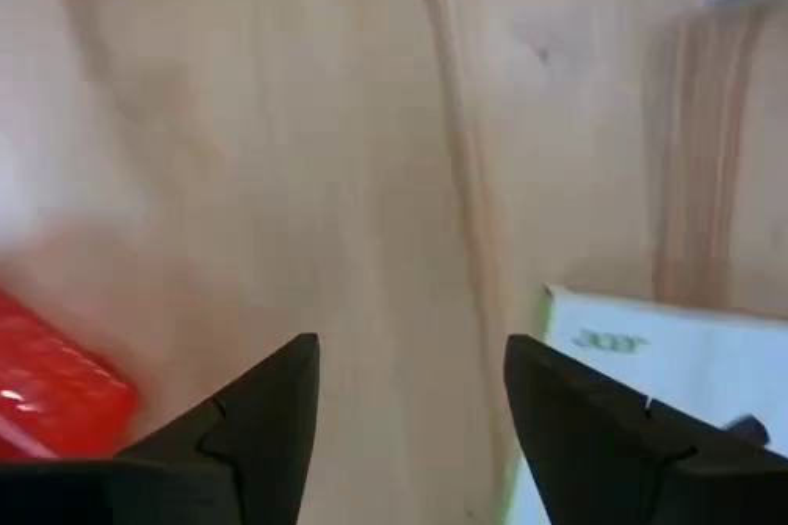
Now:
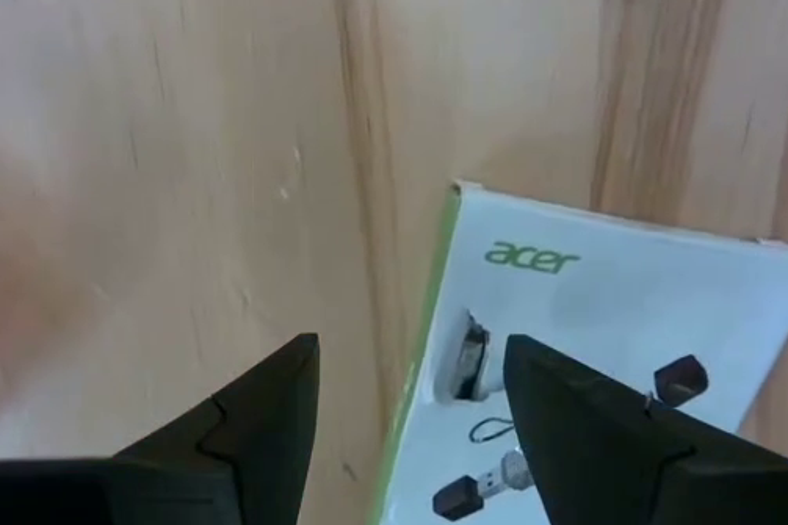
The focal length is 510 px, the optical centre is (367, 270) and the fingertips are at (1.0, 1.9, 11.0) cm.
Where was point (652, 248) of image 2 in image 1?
[707, 332]
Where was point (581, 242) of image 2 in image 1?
[649, 329]
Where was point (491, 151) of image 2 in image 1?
[573, 265]
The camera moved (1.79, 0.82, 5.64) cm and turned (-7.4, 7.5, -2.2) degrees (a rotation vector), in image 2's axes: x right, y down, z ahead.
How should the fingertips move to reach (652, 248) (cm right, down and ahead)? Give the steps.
In image 1: (707, 332)
Lens distortion: small
Corrected for the turn = (707, 332) rotated by (7.4, -7.5, 2.2) degrees = (614, 274)
Disparity in x = 614 − 652 = -38 px
Pixels from centre = 614 − 367 = 247 px
Depth = (focal length × move right − pixels from centre × move ahead) ÷ disparity = (510 × 1.79 − 247 × 5.64) ÷ (-38) = (912.9 − 1393.08) ÷ (-38) = -480.18 ÷ (-38) = 12.6 cm
Right of the camera = (x − centre x) × depth ÷ focal length = (652 − 367) × 12.6 ÷ 510 = 7.0 cm
Down from the camera = (y − centre y) × depth ÷ focal length = (248 − 270) × 12.6 ÷ 510 = -0.5 cm
From the fingertips = (right, down, depth) − fingertips = (7.0, -0.5, 12.6) − (1.0, 1.9, 11.0) = (6.0, -2.4, 1.6) cm
Between the fingers? no
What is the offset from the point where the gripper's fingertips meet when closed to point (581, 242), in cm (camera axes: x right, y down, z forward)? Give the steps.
In image 1: (649, 329)
Lens distortion: small, but the point shifts too little to triangulate reliably
Depth by eye ≈ 13.5 cm
Right of the camera = (x − centre x) × depth ÷ focal length = (581 − 367) × 13.5 ÷ 510 = 5.7 cm
Down from the camera = (y − centre y) × depth ÷ focal length = (242 − 270) × 13.5 ÷ 510 = -0.7 cm
From the fingertips = (right, down, depth) − fingertips = (5.7, -0.7, 13.5) − (1.0, 1.9, 11.0) = (4.7, -2.6, 2.5) cm
Between the fingers? no
